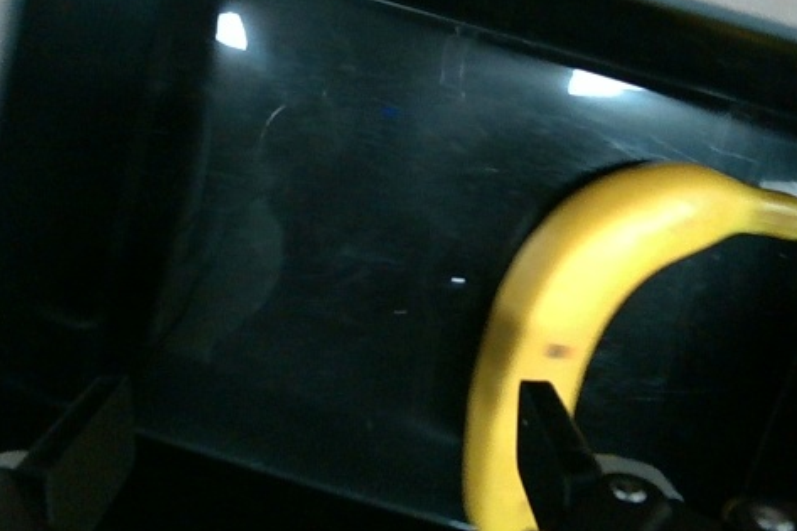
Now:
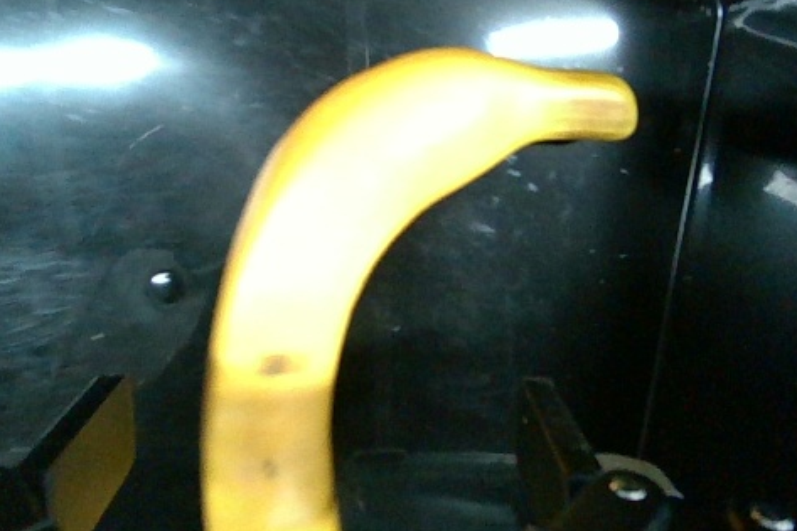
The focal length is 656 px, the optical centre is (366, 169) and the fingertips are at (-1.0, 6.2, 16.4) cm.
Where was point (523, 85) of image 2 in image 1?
[739, 198]
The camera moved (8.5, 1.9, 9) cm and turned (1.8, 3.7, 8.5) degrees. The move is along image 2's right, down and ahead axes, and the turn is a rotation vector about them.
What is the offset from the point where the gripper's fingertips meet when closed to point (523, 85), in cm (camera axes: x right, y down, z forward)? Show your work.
Same point in image 1: (739, 198)
Lens distortion: small
Corrected for the turn = (739, 198) rotated by (-1.8, -3.7, -8.5) degrees = (687, 167)
Parallax in x = 687 − 523 = 164 px
Pixels from centre = 687 − 366 = 321 px
Depth = (focal length × move right − pixels from centre × move ahead) / parallax = (656 × 8.5 − 321 × 9) / 164 = (5576 − 2889) / 164 = 2687 / 164 = 16.4 cm
Right of the camera = (x − centre x) × depth / focal length = (523 − 366) × 16.4 / 656 = 3.9 cm
Down from the camera = (y − centre y) × depth / focal length = (85 − 169) × 16.4 / 656 = -2.1 cm
Offset = (right, down, depth) − fingertips = (3.9, -2.1, 16.4) − (-1.0, 6.2, 16.4) = (4.9, -8.3, 0.0) cm
If I closed now, would that point be between the fingertips? no
